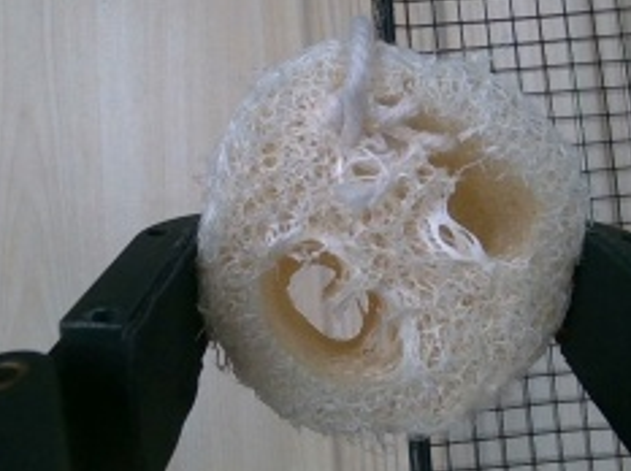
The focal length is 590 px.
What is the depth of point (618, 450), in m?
0.266
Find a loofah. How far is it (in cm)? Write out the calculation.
Pixel: (394, 223)
Opposite edges: (322, 429), (450, 61)
Apparent span = sqrt((450 - 322)^2 + (429 - 61)^2) = 390 px
Physical span ≈ 5.7 cm
Depth = focal length * physical span / apparent span = 590 * 5.7 / 390 = 8.6 cm
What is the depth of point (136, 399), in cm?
6.8
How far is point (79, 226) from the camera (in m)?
0.281
